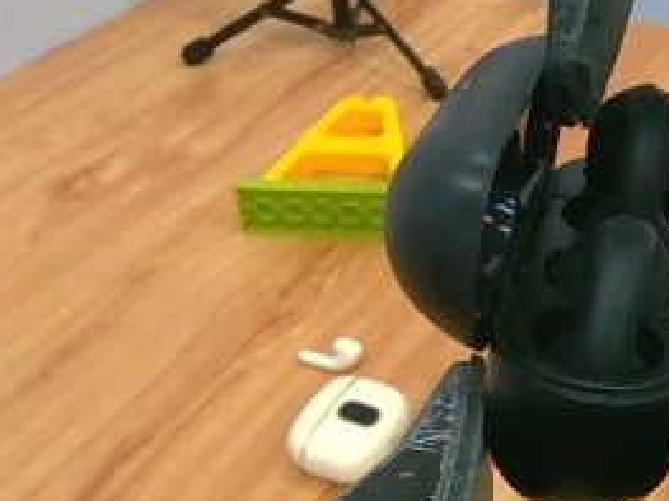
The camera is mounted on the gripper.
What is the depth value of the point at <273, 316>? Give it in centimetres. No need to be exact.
60 cm.
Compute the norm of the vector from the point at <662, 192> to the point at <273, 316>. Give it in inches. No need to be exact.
19 in.
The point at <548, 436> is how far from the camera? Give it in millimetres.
114 mm.
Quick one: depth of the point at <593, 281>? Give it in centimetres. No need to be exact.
12 cm.
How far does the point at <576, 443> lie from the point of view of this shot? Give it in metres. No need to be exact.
0.11 m.
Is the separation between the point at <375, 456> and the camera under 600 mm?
Yes.
